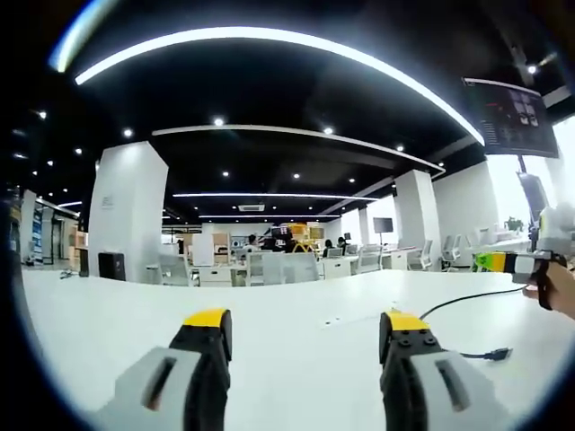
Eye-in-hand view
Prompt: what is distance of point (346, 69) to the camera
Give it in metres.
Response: 1.721 m

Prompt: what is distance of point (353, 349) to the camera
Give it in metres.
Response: 0.268 m

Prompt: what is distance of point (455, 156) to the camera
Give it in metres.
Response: 3.322 m

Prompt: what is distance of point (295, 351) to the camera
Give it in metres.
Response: 0.282 m

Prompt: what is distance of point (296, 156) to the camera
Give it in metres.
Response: 3.834 m

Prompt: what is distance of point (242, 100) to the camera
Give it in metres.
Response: 2.172 m

